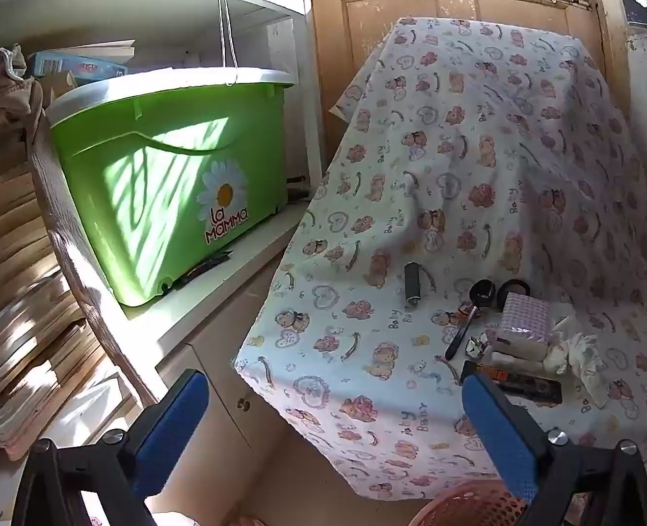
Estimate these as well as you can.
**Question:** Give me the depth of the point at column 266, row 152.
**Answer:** 50.5 cm

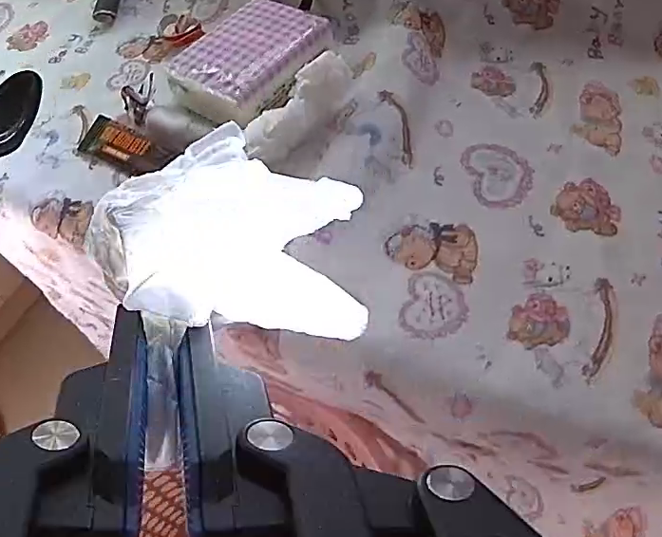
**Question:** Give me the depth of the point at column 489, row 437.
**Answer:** 20.8 cm

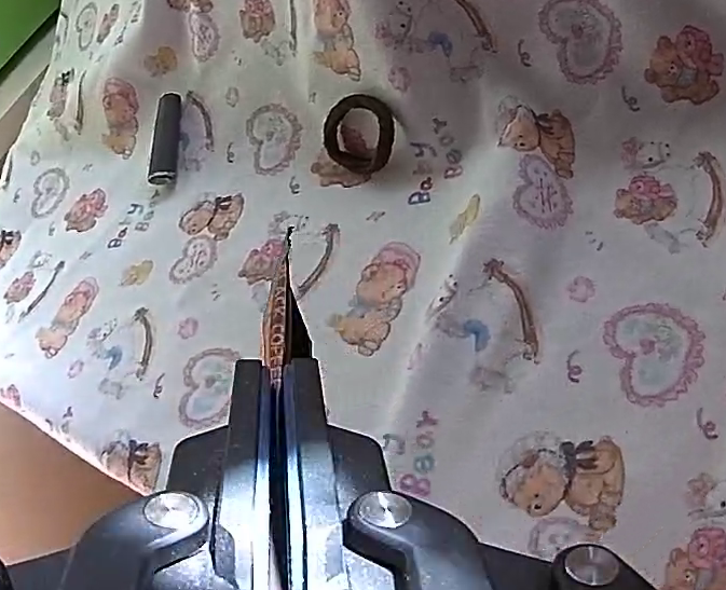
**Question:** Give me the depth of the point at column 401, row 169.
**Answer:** 28.5 cm

